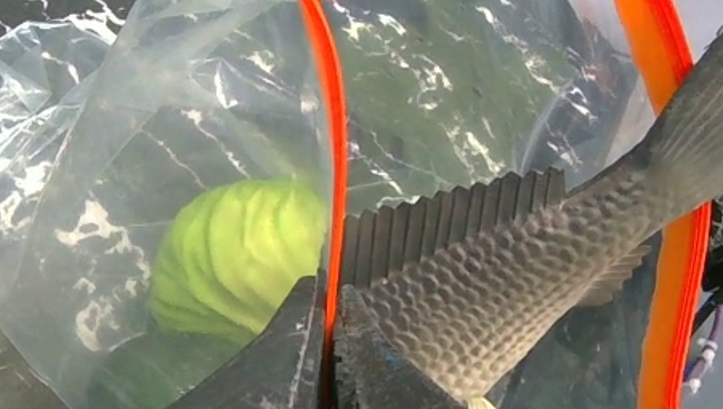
deeper of the point at (x=329, y=315) and the point at (x=220, y=384):
point at (x=329, y=315)
nearest to cam (the point at (x=290, y=313)|the point at (x=55, y=140)):
point at (x=290, y=313)
the point at (x=109, y=313) vs the point at (x=254, y=390) depth delta (millimetres):
222
the point at (x=435, y=408) depth (from camera) (millimetres):
81
spatial distance the point at (x=435, y=408) to the point at (x=290, y=313) (millimetres):
44
